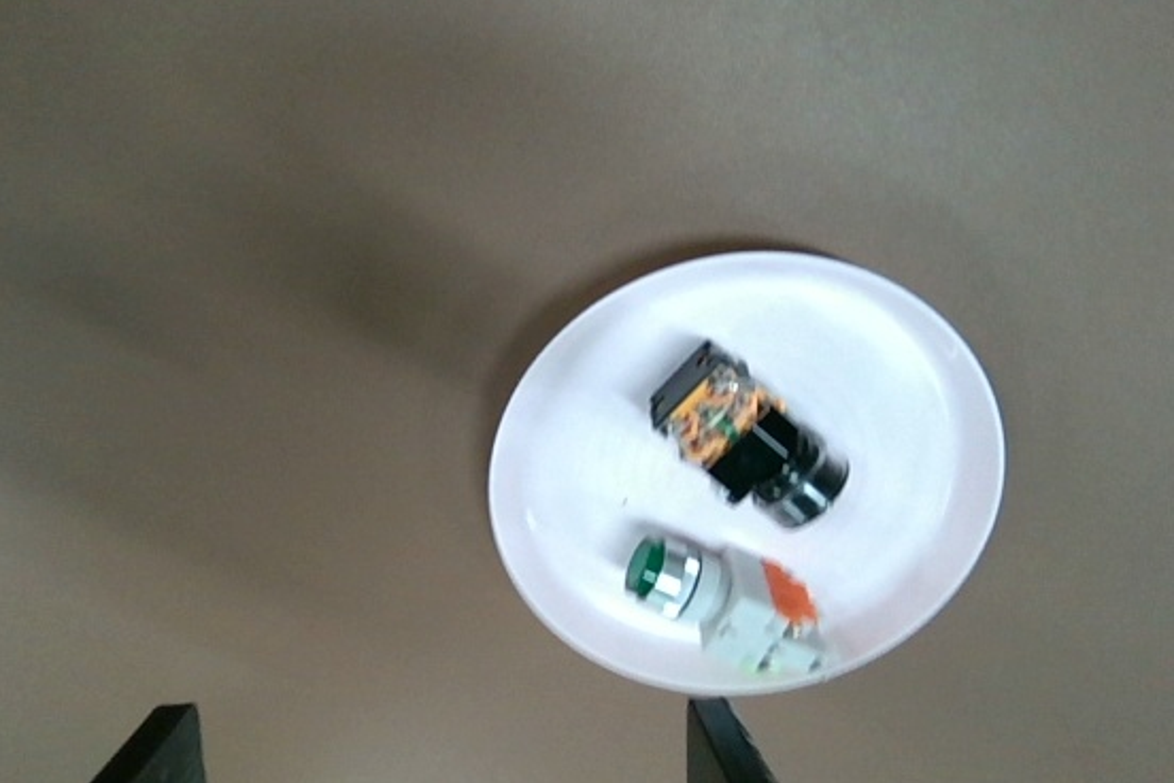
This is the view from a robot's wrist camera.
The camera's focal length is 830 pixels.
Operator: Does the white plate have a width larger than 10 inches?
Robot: no
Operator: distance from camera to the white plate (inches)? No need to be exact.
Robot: 11 inches
